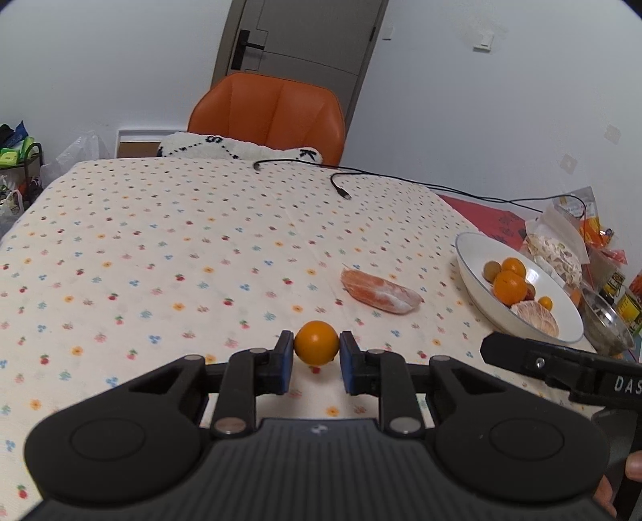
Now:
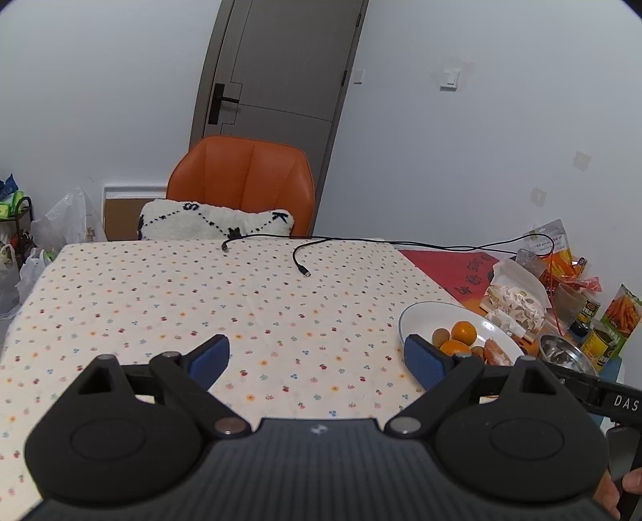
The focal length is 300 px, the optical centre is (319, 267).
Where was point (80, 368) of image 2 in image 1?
[81, 271]
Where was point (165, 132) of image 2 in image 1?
[186, 76]
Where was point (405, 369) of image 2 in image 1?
[462, 296]
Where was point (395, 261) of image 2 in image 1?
[432, 201]
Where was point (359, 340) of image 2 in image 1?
[411, 263]
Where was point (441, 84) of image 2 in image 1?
[475, 45]
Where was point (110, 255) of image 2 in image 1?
[129, 168]
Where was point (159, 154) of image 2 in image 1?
[178, 98]
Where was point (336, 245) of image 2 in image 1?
[372, 179]
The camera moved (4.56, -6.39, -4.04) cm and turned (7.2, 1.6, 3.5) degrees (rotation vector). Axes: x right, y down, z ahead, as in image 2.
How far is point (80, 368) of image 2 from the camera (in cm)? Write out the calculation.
Same point in image 1: (81, 271)
Lens distortion: too large to triangulate
Depth by eye ≈ 21.7 cm
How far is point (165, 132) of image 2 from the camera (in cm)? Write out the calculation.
Same point in image 1: (186, 76)
Lens distortion: too large to triangulate
Depth by eye ≈ 134.2 cm
